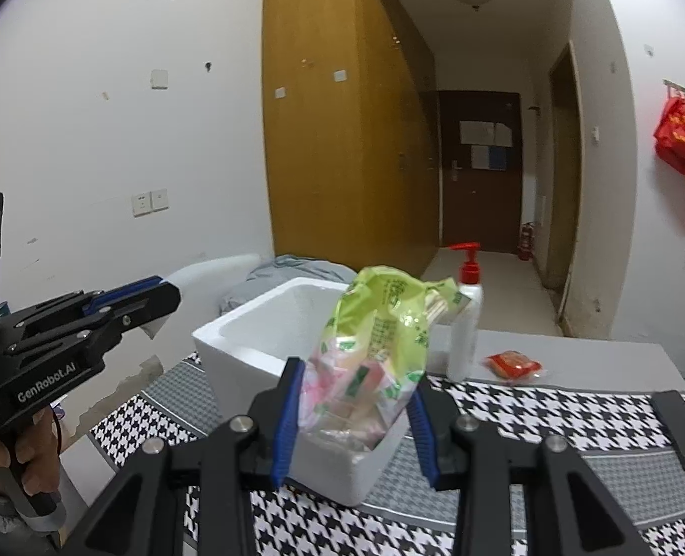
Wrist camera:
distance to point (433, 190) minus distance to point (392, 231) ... 4.2 ft
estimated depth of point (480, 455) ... 0.2 ft
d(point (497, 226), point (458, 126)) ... 4.4 ft
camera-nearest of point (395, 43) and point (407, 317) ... point (407, 317)
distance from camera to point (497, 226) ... 11.3 ft
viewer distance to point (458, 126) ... 10.6 ft
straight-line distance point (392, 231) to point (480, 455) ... 6.2 ft
